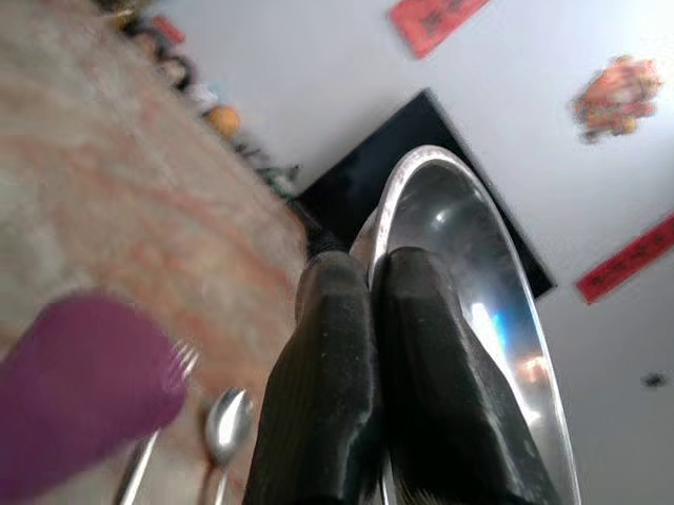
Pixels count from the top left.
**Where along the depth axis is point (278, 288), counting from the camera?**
about 56 cm

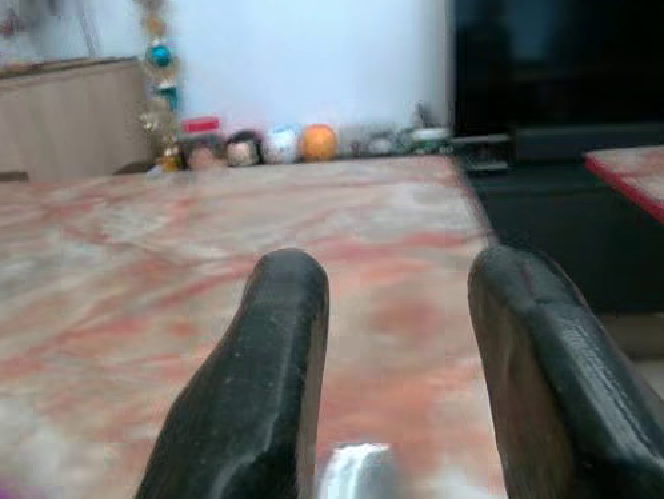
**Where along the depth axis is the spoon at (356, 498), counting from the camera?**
about 24 cm

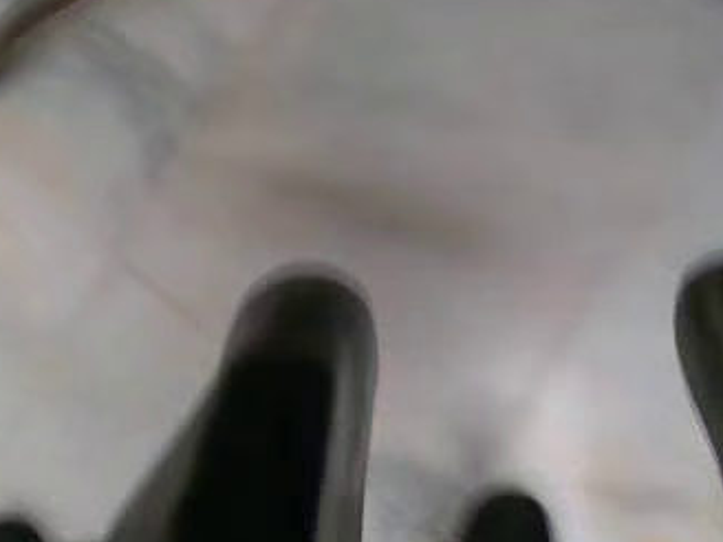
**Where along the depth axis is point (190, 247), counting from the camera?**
about 67 cm

